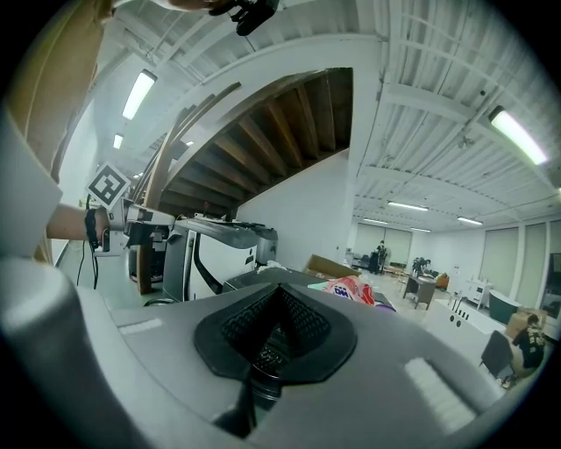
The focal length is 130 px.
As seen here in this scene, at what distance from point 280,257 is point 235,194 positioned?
3.887 feet

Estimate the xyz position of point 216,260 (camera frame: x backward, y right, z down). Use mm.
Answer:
(-769, -417, 264)

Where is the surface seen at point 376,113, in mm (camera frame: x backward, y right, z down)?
(-889, 888, -1002)

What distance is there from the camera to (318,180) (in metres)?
1.84

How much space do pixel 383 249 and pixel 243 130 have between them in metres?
6.20

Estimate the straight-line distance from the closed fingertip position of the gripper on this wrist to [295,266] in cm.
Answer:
184.7

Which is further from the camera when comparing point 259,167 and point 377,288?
point 377,288

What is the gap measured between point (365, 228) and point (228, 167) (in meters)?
5.69

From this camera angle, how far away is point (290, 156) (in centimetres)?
163.8

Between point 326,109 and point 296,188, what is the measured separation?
1103 mm

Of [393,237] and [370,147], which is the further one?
[393,237]

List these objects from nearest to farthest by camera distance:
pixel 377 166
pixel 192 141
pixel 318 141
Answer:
pixel 192 141 < pixel 318 141 < pixel 377 166

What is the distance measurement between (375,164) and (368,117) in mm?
1342

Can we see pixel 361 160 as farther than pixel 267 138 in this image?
Yes

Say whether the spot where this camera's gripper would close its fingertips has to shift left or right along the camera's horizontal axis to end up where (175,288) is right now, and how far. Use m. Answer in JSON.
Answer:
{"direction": "left", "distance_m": 0.795}

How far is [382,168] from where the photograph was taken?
2034 millimetres

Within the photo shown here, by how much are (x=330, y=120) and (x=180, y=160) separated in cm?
164.3

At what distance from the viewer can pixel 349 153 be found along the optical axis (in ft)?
5.43

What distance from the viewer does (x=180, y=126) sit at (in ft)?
3.76

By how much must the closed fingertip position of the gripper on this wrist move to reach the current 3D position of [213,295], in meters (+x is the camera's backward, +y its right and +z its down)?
(-0.628, -0.443, 0.440)

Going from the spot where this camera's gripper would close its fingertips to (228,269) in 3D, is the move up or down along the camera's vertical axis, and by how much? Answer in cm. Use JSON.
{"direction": "down", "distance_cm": 27.4}

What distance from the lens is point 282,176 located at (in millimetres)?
1993

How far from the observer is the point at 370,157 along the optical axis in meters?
1.88

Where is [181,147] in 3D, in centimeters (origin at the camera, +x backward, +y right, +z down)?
(-126.1, -124.0, -87.4)

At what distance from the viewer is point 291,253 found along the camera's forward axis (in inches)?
73.83

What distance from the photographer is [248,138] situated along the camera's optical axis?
1141mm

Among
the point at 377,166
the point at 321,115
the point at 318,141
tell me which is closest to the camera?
the point at 321,115
